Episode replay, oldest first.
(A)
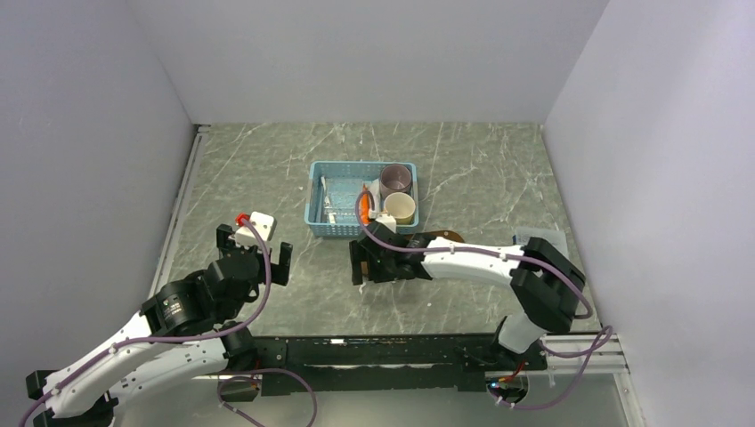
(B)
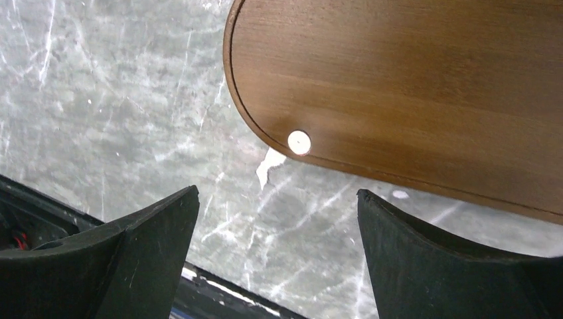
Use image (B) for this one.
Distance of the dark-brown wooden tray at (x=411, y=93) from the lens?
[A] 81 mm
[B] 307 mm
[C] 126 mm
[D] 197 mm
[C] 126 mm
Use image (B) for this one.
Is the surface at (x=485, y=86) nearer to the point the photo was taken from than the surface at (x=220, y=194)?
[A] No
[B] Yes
[B] Yes
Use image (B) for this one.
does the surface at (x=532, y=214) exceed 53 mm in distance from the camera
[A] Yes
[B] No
[A] Yes
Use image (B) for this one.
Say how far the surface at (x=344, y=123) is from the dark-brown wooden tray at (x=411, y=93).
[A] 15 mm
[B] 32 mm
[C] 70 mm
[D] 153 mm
[B] 32 mm
